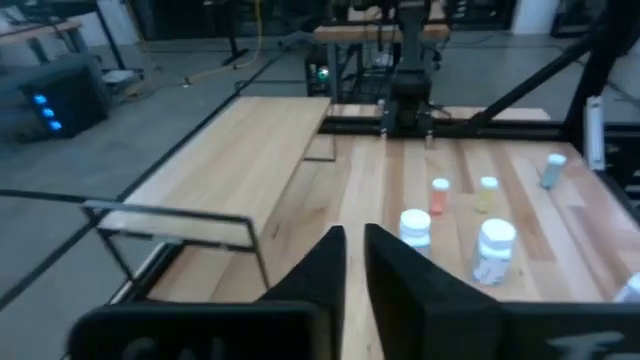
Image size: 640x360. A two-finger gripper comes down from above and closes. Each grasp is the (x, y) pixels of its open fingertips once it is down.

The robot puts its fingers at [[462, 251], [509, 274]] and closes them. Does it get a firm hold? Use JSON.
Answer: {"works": false, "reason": "slips"}

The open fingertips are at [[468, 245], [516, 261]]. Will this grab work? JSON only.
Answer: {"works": true}

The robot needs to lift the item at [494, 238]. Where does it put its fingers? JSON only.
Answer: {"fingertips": [[468, 239], [519, 257]]}

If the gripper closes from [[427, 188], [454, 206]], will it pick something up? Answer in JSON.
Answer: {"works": true}

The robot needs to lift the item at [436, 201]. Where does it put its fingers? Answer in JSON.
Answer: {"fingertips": [[424, 192], [453, 204]]}

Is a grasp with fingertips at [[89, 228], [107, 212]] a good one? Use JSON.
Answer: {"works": false, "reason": "off_balance"}

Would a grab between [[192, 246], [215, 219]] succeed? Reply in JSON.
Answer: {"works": true}

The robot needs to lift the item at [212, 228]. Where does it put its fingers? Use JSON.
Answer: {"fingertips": [[160, 236], [176, 218]]}

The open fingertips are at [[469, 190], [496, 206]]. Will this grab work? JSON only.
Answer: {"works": true}

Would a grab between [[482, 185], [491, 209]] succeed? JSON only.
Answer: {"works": true}

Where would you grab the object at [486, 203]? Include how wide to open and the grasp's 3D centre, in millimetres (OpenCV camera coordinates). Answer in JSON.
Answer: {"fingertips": [[472, 197], [498, 196]], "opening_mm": 44, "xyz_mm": [272, 23, 541]}

